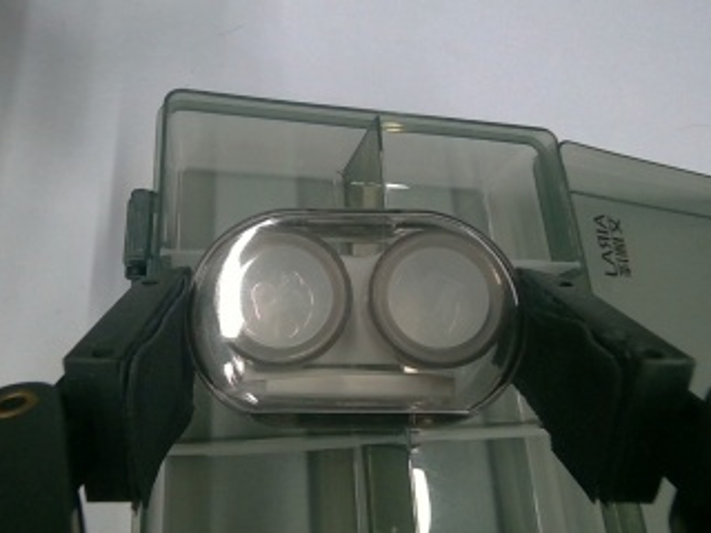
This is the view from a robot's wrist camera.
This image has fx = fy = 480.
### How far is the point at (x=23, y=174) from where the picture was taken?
15.1 centimetres

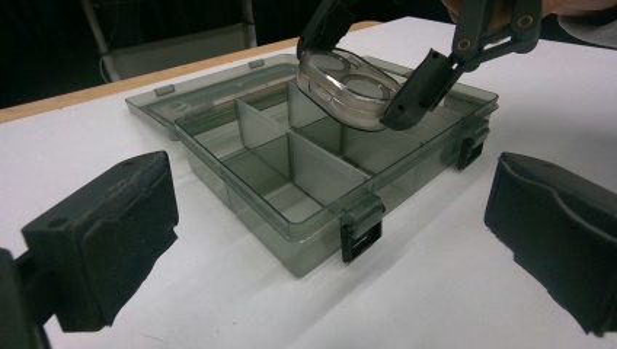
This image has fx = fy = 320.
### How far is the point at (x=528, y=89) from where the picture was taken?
34.4 centimetres

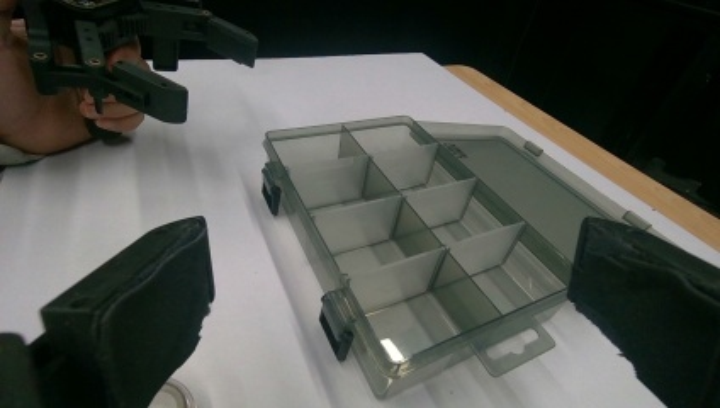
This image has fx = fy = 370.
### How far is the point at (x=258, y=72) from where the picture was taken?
45.4 centimetres

